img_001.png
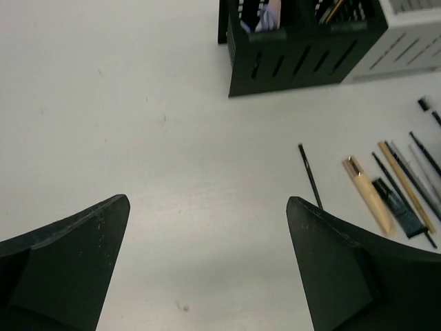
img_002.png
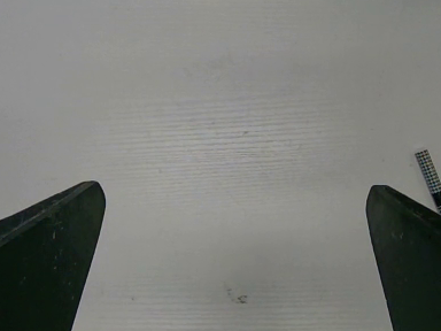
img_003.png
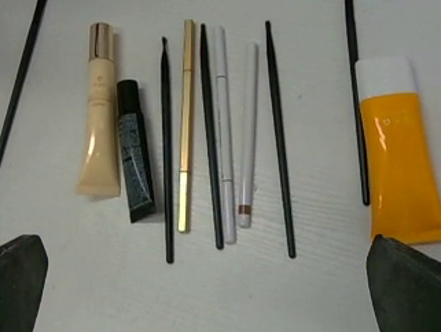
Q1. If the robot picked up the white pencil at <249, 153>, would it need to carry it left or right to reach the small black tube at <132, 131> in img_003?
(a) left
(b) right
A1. (a) left

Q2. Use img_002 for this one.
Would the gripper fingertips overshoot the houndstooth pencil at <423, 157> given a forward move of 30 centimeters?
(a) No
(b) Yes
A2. (b) Yes

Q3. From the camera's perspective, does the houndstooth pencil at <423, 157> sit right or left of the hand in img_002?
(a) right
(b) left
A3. (a) right

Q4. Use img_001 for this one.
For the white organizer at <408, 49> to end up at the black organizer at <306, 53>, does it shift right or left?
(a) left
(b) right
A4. (a) left

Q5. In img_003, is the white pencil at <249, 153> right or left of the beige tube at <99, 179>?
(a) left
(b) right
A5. (b) right

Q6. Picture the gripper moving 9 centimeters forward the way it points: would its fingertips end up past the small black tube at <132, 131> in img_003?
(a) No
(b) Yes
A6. (a) No

